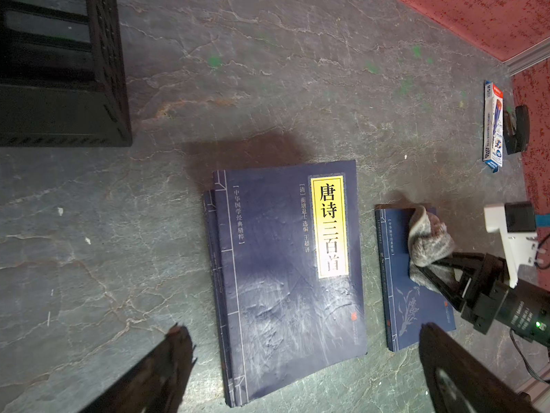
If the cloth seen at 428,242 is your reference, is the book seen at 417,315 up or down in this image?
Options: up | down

down

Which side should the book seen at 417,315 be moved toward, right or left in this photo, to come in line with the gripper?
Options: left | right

left

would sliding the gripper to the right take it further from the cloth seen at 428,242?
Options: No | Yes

No

